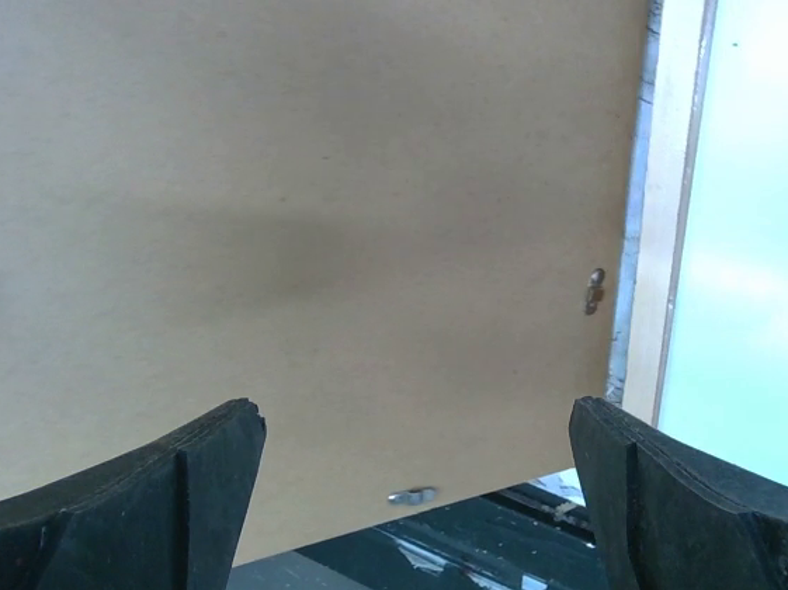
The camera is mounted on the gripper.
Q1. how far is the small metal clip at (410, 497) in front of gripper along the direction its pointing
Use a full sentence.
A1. The approach depth from the fingertips to the small metal clip at (410, 497) is about 2.9 centimetres.

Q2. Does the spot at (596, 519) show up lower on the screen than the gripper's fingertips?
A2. Yes.

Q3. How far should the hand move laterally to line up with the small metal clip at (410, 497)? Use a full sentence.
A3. The lateral shift required before the jaws line up with the small metal clip at (410, 497) is 0.6 centimetres to the left.

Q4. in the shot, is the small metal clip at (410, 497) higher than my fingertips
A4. No.

